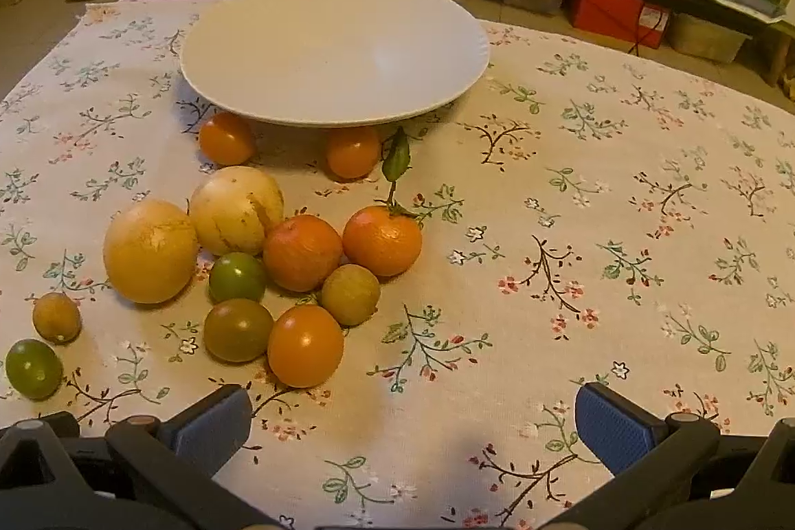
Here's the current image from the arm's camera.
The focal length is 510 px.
Query: If the picture stays fixed, which way must the frame move to put the flowered cloth at pixel (636,226) in the centre, right or left?
Result: Right.
Query: Cropping away the half of the image with the part of the flowered cloth at pixel (636,226), which half would be kept, left or right?
Result: Left.
